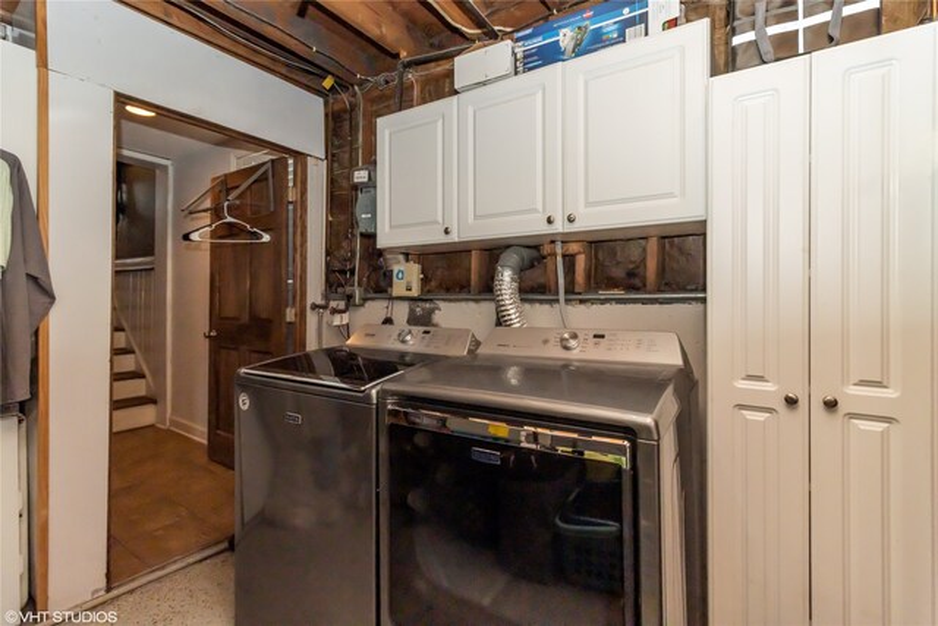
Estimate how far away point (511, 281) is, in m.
1.828
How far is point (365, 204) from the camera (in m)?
2.338
